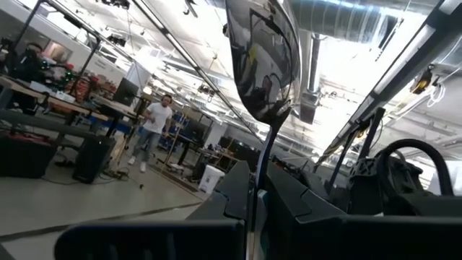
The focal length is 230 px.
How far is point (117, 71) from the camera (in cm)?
493.0
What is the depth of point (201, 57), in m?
5.24
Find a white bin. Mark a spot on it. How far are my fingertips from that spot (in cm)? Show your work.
Where the fingertips would meet: pixel (254, 173), depth ≈ 11.0 cm
White bin: pixel (212, 173), depth ≈ 521.5 cm
Forward = object depth - fingertip depth = 521.5 - 11.0 = 510.5 cm
Right of the fingertips ≈ -45.6 cm
Down from the fingertips ≈ 90.7 cm
Total distance = sqrt(forward^2 + right^2 + down^2) = sqrt(510.5^2 + (-45.6)^2 + 90.7^2) = 520.5 cm
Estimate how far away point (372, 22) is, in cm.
192.1
